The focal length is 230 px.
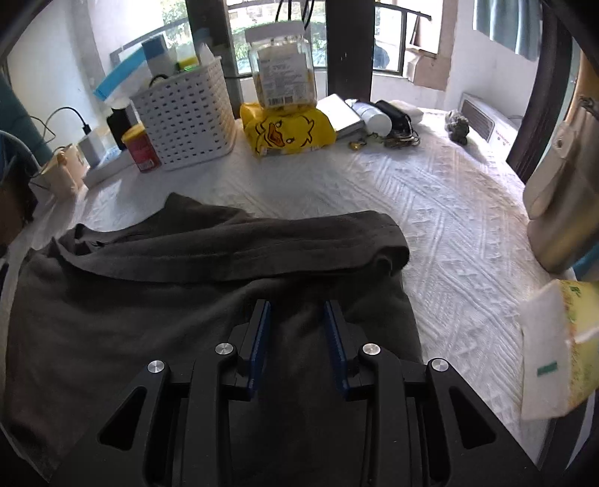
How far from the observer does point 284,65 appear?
0.595 feet

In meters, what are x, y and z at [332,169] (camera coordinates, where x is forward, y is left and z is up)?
(0.215, -0.035, 0.074)

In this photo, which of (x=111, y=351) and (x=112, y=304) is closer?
(x=111, y=351)

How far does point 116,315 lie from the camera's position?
0.438 feet

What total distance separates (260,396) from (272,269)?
0.07 m

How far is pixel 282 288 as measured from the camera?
130mm

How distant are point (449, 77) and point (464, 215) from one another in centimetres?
196.2

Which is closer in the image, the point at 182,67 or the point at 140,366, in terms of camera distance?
the point at 140,366

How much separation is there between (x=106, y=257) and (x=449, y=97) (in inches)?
88.06

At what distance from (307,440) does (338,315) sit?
70 millimetres

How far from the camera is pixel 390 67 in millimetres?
1338

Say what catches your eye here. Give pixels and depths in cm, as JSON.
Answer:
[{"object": "white basket", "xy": [187, 116], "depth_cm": 20.2}, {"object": "white cloth", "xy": [431, 210], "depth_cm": 17.5}, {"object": "dark garment", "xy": [187, 292], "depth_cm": 14.0}, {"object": "jar", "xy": [283, 71], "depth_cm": 18.6}]

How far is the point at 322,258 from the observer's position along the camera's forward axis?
132mm

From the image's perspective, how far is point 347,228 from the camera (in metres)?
0.14

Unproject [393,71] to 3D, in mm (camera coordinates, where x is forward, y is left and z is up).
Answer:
(1359, -794, 1412)

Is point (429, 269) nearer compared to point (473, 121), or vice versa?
point (429, 269)

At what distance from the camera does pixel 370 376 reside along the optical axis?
0.224ft

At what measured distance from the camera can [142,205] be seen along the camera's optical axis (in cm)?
22.2
